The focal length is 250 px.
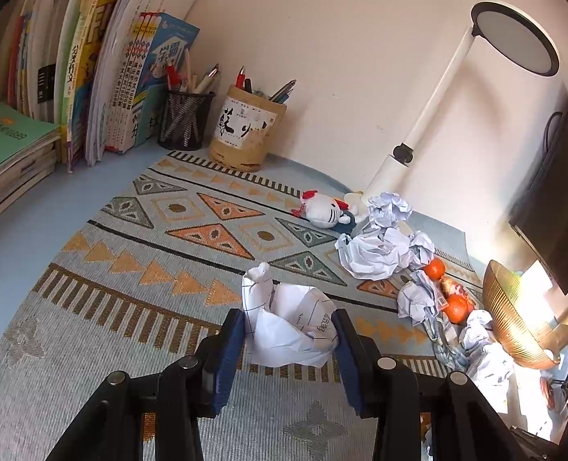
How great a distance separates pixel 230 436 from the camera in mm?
101

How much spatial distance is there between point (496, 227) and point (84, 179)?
0.913 m

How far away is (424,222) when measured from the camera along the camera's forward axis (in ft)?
1.690

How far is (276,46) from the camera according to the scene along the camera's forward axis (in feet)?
1.135

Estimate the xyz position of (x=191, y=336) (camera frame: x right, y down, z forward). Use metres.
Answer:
(-0.061, 0.068, 0.145)

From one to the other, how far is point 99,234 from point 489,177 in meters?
0.743

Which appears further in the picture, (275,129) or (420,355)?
(275,129)

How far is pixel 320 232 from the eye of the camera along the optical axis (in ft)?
1.054

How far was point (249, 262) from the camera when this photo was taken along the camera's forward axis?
0.226 m

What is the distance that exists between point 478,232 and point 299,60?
624 millimetres

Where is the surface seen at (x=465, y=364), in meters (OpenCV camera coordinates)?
(0.210, 0.149, 0.198)

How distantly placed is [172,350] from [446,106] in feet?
1.894

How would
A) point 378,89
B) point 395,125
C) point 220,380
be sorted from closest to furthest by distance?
point 220,380 → point 378,89 → point 395,125

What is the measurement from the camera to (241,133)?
0.344 metres

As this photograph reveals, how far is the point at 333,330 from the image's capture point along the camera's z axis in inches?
4.27

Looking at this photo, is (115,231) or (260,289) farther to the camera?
(115,231)

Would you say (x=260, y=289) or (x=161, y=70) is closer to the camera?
(x=260, y=289)

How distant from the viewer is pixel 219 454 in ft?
0.293

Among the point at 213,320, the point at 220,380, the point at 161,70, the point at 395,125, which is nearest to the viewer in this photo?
the point at 220,380

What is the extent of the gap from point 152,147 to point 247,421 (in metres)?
0.389

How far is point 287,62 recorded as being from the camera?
36.3cm

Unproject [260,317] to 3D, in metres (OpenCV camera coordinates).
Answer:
(-0.011, 0.040, 0.108)

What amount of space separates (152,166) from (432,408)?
0.365m
